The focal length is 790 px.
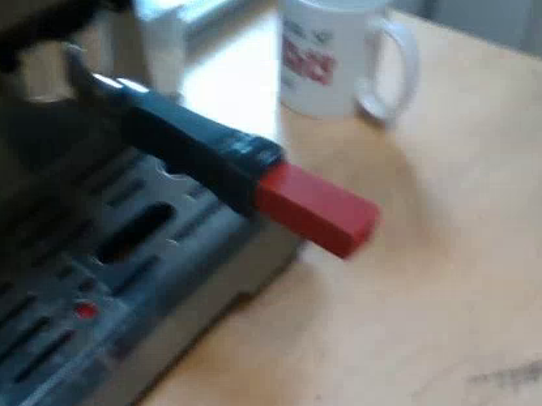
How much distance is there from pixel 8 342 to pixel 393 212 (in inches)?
10.48

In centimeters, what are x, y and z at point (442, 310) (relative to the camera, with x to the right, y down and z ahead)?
(10.0, 6.2, 46.5)

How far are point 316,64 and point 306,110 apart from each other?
44 millimetres

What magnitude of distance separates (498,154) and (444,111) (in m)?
0.061

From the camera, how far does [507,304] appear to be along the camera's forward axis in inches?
18.50

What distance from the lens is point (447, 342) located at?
0.447m

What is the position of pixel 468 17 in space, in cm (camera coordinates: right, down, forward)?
(41.5, -39.1, 169.0)

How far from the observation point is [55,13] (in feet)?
1.079

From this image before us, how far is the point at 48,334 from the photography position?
0.372 meters

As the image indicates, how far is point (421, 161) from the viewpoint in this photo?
1.872 feet

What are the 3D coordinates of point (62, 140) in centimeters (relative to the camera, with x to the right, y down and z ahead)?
(-12.3, -3.7, 46.4)

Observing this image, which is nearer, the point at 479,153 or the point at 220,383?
the point at 220,383

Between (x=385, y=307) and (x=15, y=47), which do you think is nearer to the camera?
(x=15, y=47)

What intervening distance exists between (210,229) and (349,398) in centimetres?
11.6

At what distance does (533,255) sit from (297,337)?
0.541 ft

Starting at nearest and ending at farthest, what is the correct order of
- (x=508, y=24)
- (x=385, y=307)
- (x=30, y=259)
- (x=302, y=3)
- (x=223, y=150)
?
(x=223, y=150) → (x=30, y=259) → (x=385, y=307) → (x=302, y=3) → (x=508, y=24)

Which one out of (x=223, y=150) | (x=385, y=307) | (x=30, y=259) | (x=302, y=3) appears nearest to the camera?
(x=223, y=150)

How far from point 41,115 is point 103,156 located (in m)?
0.047

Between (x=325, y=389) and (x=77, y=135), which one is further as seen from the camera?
(x=77, y=135)

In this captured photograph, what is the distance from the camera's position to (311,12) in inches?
21.59

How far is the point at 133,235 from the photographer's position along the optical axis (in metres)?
0.429

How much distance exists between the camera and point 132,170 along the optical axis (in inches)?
18.26

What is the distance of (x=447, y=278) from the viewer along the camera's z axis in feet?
1.588
